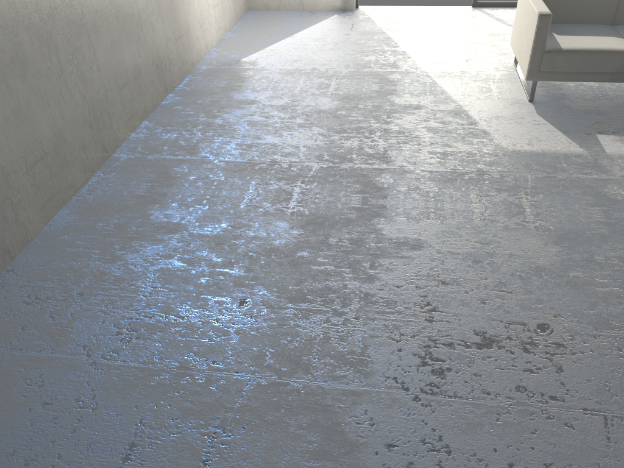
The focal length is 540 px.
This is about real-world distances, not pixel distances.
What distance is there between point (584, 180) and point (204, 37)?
11.1 ft

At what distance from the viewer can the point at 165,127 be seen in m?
3.68

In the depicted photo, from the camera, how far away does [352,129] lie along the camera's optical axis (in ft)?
11.6

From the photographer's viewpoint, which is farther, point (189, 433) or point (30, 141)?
point (30, 141)

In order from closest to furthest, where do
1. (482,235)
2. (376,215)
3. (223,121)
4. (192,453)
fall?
(192,453) → (482,235) → (376,215) → (223,121)

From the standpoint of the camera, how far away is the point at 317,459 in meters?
1.69

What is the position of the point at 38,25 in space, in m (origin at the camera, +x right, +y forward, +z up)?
(-1.33, 2.63, 1.02)

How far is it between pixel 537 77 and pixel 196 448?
3239 millimetres

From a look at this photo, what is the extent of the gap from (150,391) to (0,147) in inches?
53.5

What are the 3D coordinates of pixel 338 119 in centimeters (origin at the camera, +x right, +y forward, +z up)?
(18, 368, 78)

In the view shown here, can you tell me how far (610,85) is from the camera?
3983mm

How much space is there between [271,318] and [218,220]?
0.77 m

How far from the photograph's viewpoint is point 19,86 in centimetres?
253

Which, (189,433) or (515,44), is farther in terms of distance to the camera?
(515,44)

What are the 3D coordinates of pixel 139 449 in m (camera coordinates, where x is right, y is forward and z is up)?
(-0.56, 1.74, -0.69)

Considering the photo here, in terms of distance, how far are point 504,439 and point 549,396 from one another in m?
0.25

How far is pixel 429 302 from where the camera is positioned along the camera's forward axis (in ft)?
7.32

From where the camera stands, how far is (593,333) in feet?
6.77

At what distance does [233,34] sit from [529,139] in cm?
324

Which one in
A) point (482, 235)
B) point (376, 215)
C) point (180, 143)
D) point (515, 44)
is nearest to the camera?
point (482, 235)

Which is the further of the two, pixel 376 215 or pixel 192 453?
pixel 376 215

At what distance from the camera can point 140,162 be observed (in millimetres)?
3293

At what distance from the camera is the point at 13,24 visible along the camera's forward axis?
8.08 feet
